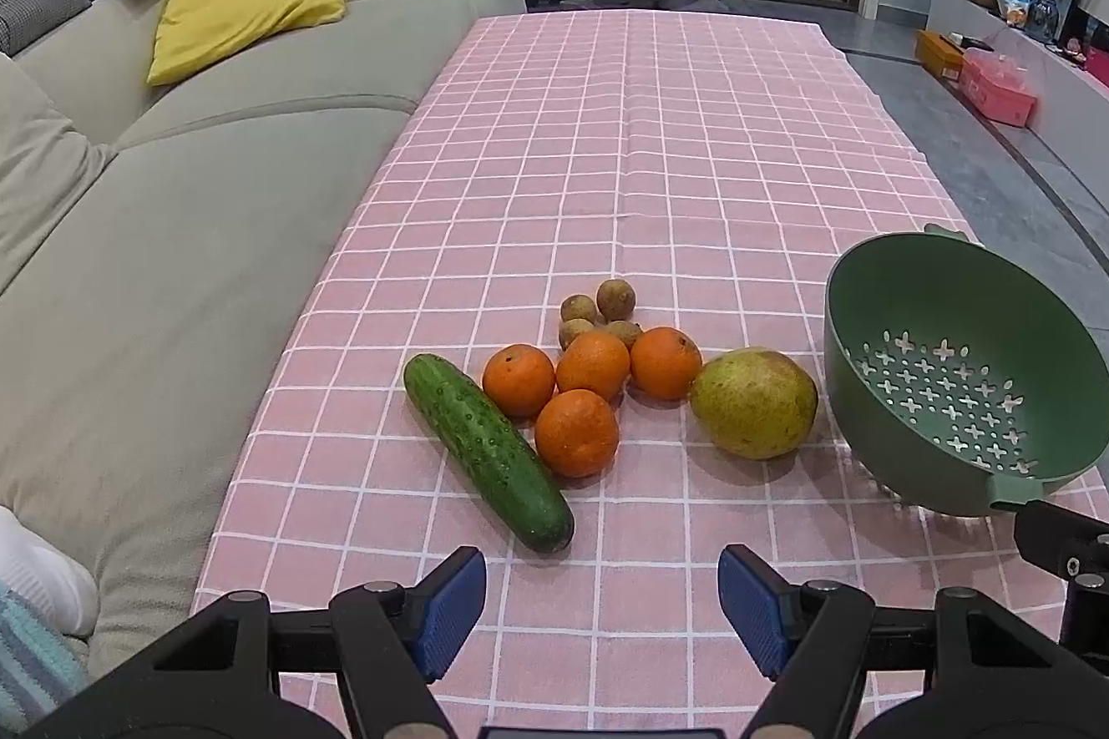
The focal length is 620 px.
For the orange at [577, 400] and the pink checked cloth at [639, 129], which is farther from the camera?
The pink checked cloth.

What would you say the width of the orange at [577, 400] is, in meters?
0.046 meters.

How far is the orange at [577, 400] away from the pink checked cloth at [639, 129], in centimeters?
42.0 centimeters.

